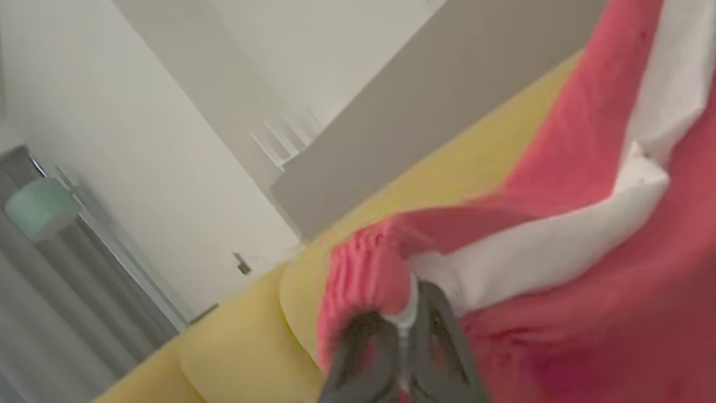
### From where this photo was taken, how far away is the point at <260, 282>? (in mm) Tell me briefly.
From where the picture was taken, the point at <260, 282> is about 1664 mm away.

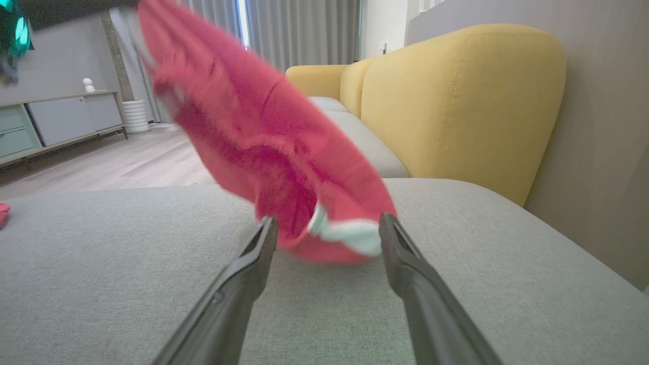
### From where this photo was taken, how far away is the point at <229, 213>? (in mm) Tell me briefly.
From where the picture was taken, the point at <229, 213> is about 364 mm away.

